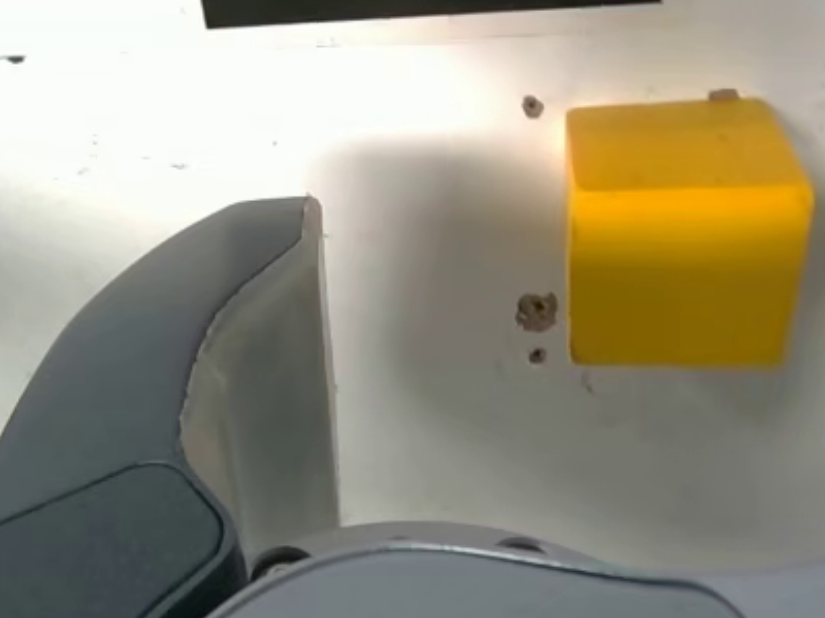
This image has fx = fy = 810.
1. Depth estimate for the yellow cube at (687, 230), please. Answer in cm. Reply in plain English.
From where the picture was taken, the yellow cube at (687, 230) is about 14.3 cm away.
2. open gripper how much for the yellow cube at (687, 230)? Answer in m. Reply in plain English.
From the image, the width of the yellow cube at (687, 230) is estimated at 0.040 m.
